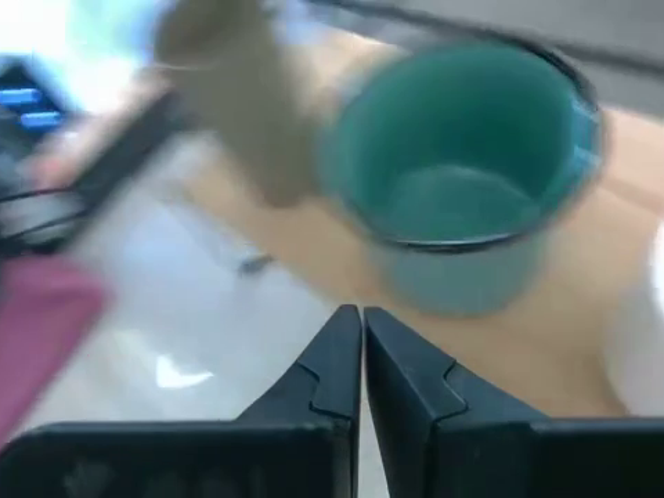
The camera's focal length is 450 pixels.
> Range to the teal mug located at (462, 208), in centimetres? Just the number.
24.9
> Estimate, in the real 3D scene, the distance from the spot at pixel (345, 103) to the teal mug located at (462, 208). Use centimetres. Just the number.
9.3
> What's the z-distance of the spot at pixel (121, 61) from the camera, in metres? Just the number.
0.671
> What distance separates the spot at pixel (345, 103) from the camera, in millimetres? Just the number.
198
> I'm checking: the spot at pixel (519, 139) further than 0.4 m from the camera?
No.
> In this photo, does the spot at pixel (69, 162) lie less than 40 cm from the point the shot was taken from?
No.
